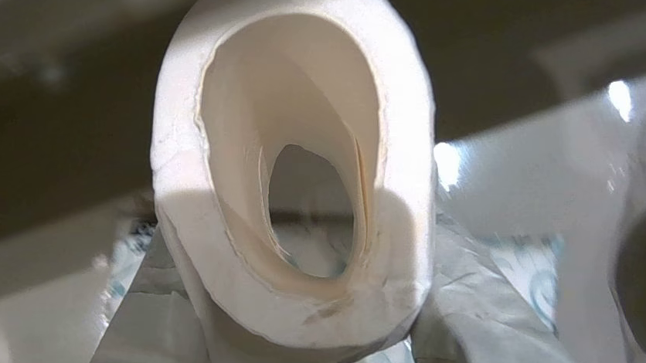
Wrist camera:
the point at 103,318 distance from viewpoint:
0.27m.
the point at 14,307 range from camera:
0.27m.
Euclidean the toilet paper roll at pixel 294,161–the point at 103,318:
0.14m.
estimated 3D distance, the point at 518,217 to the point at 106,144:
0.23m.
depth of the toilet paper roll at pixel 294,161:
0.28m.
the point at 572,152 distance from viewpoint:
0.28m.
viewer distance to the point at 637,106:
0.28m.
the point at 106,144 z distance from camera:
0.28m.
